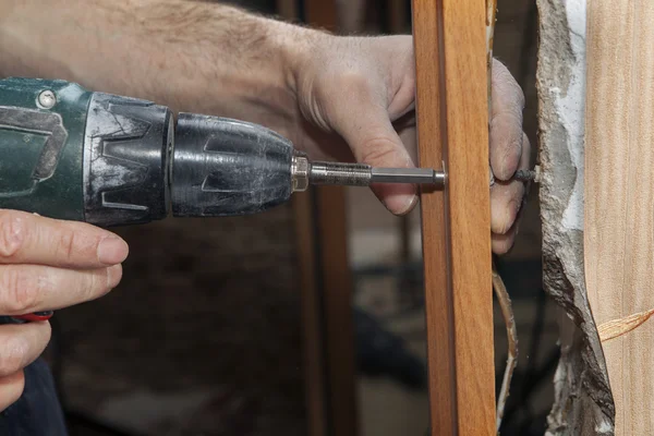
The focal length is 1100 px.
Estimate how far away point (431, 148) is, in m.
0.502
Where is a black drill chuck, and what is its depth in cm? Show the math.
Pixel: (228, 168)
Opposite edges: (171, 165), (290, 170)
Span in the image = √((290 − 171)² + (170 − 165)²) = 119 px
Physical span ≈ 5.3 cm
Distance = focal length × physical span ÷ span in the image = 1100 × 5.3 ÷ 119 = 49.0 cm
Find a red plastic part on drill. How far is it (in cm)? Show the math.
Pixel: (36, 316)
Opposite edges: (13, 317), (53, 313)
Span in the image = √((53 − 13)² + (317 − 313)²) = 40 px
Physical span ≈ 1.9 cm
Distance = focal length × physical span ÷ span in the image = 1100 × 1.9 ÷ 40 = 52.2 cm
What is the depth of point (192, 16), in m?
0.645
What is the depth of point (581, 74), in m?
0.459
